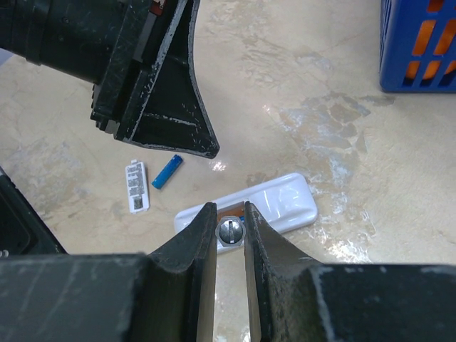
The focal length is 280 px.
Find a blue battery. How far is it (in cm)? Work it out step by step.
Position in the image: (174, 163)
Edge pixels: (155, 187), (180, 157)
Size in the image = √((180 - 155)² + (187 - 157)²) = 39 px
Actual size ≈ 4.2 cm
Depth = focal length · actual size / size in the image = 280 · 4.2 / 39 = 30.2 cm
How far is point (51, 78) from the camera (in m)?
0.433
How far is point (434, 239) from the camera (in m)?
0.225
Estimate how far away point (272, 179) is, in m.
0.260
